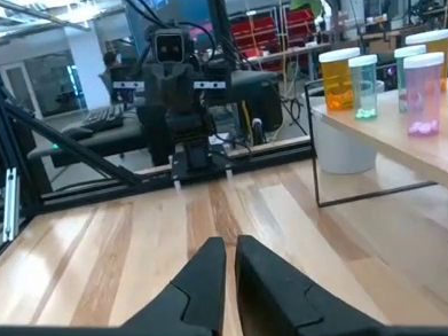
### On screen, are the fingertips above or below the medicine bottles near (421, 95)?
Below.

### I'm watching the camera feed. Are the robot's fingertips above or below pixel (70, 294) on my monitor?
Above.

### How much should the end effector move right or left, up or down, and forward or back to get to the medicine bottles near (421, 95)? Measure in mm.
169 millimetres right, 21 millimetres up and 204 millimetres forward.

